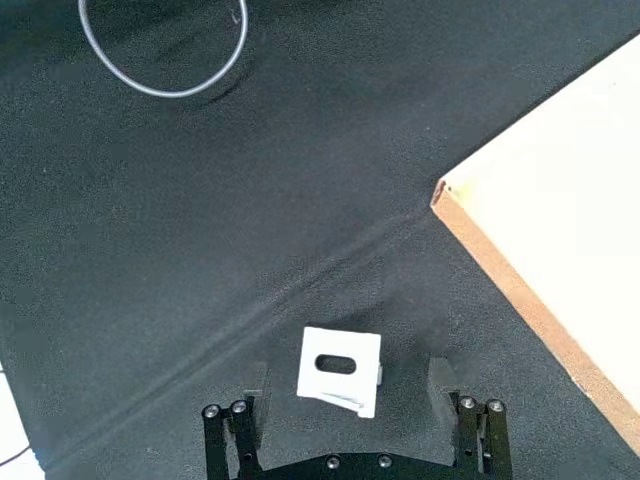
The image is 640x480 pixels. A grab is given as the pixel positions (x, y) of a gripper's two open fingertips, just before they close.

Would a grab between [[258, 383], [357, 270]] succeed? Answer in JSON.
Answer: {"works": false, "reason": "slips"}

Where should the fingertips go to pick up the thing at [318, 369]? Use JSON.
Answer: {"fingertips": [[296, 361], [406, 364]]}

